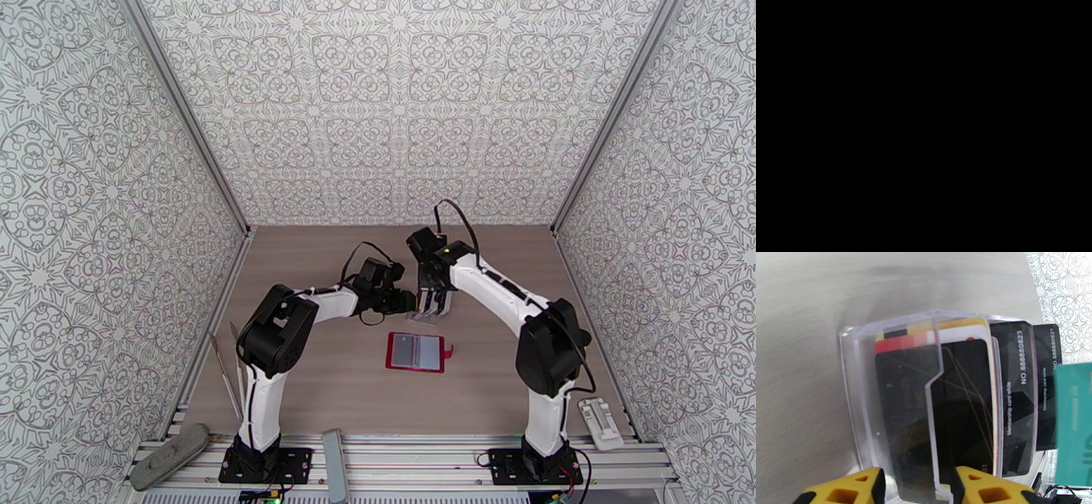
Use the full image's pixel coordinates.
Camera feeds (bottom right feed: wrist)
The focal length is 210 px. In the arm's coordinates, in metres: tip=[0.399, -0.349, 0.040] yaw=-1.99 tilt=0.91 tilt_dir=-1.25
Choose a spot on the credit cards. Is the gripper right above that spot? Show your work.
Credit cards: at (1014, 395)
Going straight down, the gripper lands at: (914, 482)
Error right in the picture ≈ 0.032 m
Error up in the picture ≈ 0.042 m
Picture right, in the arm's axes = (cos(yaw), sin(yaw)) = (cos(-1.99), sin(-1.99)) = (-0.407, -0.913)
Picture up, in the arm's axes = (-sin(yaw), cos(yaw)) = (0.913, -0.407)
Move = error right × picture right + error up × picture up = 0.032 × (-0.407, -0.913) + 0.042 × (0.913, -0.407) = (0.025, -0.046) m
Goal = tip + move = (0.399, -0.349) + (0.025, -0.046) = (0.424, -0.395) m
Length of the move = √(0.025² + (-0.046)²) = 0.052 m
Lined up (within 0.02 m)? 0.052 ≥ 0.02, so no
